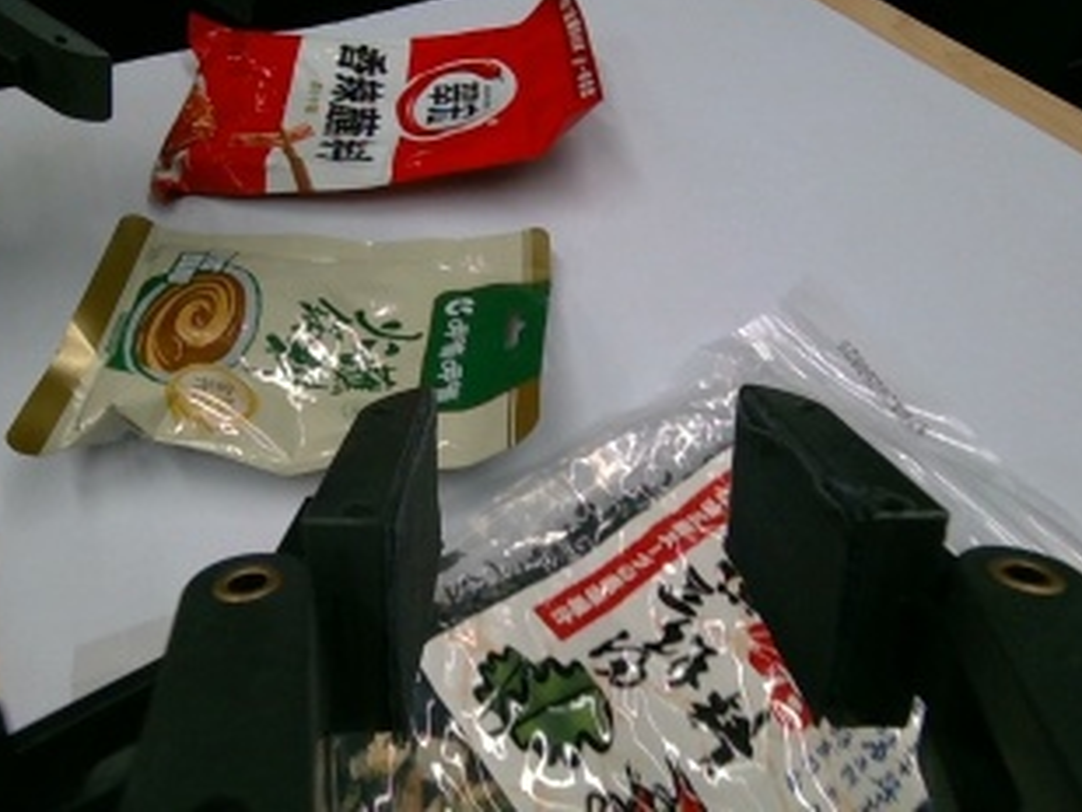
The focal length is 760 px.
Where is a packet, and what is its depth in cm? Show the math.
Pixel: (246, 334)
Edges: (63, 342), (539, 355)
Apparent size = √((539 − 63)² + (355 − 342)²) = 476 px
Real size ≈ 16.9 cm
Depth = focal length × real size / apparent size = 760 × 16.9 / 476 = 27.0 cm
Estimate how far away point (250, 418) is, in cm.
25.7
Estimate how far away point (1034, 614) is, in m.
0.061
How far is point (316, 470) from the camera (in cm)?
25.5
